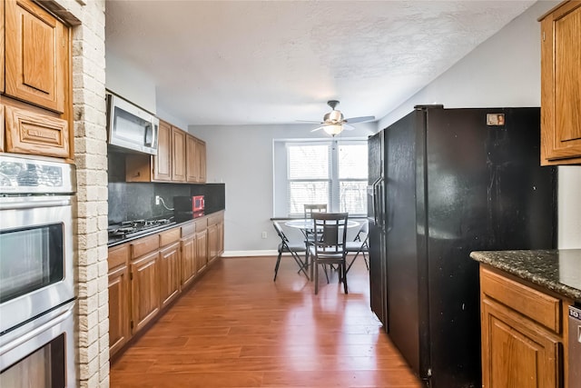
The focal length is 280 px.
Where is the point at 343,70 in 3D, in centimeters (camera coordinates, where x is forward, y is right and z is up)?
(285, 53, 124)

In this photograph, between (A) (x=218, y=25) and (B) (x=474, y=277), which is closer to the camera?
(B) (x=474, y=277)

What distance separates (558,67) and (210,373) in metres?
2.62

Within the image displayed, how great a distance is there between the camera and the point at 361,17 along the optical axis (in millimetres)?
1964

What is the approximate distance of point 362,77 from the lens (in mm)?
3070

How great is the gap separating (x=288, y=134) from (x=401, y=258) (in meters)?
3.67

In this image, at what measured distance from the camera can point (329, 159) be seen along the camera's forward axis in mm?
5391

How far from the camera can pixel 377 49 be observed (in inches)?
95.7

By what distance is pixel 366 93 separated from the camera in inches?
141

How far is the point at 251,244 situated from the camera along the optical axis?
524cm

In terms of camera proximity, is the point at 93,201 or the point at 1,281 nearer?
the point at 1,281

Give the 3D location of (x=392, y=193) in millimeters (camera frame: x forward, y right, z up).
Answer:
(2107, 758, 7)

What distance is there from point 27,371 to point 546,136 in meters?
2.61

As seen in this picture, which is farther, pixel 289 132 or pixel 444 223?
pixel 289 132

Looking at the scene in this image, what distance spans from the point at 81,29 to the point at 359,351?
2.75 m

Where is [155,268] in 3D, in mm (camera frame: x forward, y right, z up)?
(2625, -1247, -688)

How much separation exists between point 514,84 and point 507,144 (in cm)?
70

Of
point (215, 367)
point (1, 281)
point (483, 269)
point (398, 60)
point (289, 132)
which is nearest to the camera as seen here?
point (1, 281)

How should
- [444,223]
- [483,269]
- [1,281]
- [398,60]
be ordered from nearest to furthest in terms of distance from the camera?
[1,281]
[483,269]
[444,223]
[398,60]

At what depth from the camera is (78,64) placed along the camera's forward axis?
1503mm

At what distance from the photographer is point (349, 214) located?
5324mm

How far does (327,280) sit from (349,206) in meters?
1.87

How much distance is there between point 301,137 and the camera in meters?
5.23
